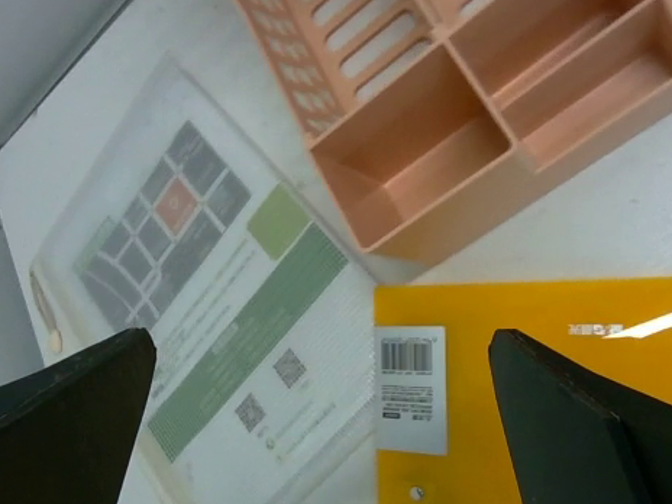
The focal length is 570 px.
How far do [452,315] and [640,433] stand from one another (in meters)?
0.23

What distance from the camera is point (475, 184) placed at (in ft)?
0.79

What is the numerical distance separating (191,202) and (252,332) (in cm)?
11.2

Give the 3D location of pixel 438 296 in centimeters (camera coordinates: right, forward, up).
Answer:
(5.7, 31.4, -2.5)

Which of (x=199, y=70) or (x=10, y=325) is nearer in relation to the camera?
(x=199, y=70)

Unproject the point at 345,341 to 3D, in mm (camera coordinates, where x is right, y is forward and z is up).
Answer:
(6, 351, -56)

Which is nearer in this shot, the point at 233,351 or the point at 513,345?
the point at 513,345

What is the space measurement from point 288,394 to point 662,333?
0.720 ft

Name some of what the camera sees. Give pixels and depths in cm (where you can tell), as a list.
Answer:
- peach slotted file rack (484,112)
- printed sheet (209,300): 40.8 cm
- orange folder (484,503): 28.9 cm

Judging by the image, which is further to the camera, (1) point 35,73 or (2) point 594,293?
(1) point 35,73

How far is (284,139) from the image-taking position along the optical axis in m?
0.39

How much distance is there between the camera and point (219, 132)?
1.377 feet

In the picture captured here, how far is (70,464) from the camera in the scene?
0.10 meters

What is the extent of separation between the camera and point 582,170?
0.29 metres

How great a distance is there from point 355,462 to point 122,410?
239 mm

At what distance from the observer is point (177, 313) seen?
1.381ft

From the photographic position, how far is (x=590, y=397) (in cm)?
9.2

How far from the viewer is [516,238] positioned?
309mm
